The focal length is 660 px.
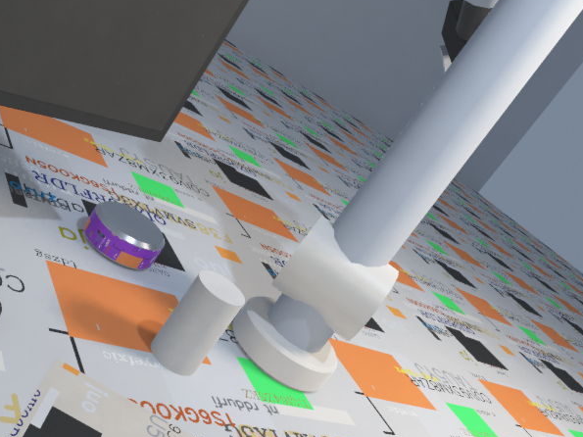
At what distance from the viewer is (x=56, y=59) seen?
0.469m

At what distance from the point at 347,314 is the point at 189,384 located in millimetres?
178

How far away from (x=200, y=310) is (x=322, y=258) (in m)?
0.157

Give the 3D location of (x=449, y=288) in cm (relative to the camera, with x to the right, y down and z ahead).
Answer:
(37.3, 16.7, 160.8)

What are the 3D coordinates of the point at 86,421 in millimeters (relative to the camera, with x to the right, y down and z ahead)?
(-144, 143, 459)

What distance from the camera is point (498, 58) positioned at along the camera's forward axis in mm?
646

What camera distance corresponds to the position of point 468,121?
0.654m

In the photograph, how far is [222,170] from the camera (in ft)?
4.153

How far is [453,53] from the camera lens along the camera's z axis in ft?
2.860

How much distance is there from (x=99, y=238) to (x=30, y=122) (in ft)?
0.956

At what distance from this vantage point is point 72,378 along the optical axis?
488 millimetres

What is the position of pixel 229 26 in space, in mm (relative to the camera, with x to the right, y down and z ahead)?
(-56, -172, 593)

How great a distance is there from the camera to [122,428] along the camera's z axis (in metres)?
0.477

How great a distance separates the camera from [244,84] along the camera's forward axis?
100.52 inches

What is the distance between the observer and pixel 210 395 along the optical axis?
1.921ft
